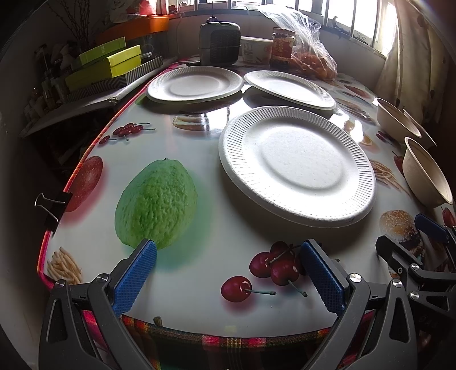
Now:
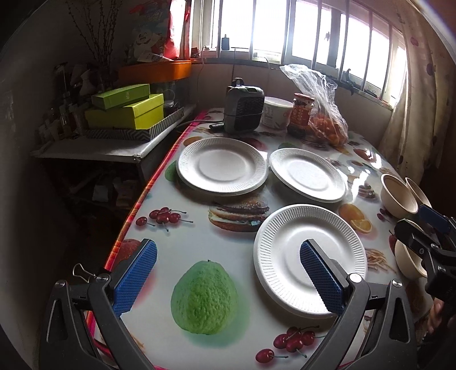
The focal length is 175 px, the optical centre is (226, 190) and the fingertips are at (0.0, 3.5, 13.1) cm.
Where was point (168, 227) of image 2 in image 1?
[129, 137]
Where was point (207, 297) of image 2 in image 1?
[157, 199]
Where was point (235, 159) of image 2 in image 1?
[209, 80]
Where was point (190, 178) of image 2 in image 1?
[158, 96]
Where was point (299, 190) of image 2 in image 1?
[279, 95]
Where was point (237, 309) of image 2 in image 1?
[195, 212]
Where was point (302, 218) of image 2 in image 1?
[284, 118]
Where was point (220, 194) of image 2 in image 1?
[187, 102]
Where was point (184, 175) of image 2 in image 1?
[152, 95]
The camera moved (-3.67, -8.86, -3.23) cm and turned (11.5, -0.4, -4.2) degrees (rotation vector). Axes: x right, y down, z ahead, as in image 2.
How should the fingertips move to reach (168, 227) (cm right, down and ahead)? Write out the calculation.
Match in image 1: (129, 137)
Lens distortion: too large to triangulate
Depth ≈ 23.5 cm
Right of the camera ≈ -8.2 cm
Down from the camera ≈ 5.2 cm
From the fingertips = (right, down, depth) − fingertips = (-8.2, 5.2, 23.5) − (0.0, 3.5, 13.1) = (-8.2, 1.7, 10.4) cm
Between the fingers? no
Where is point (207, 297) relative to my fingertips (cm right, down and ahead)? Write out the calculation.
Match in image 1: (157, 199)
Lens distortion: too large to triangulate
Depth ≈ 16.8 cm
Right of the camera ≈ -2.2 cm
Down from the camera ≈ 11.9 cm
From the fingertips = (right, down, depth) − fingertips = (-2.2, 11.9, 16.8) − (0.0, 3.5, 13.1) = (-2.2, 8.4, 3.7) cm
Between the fingers? no
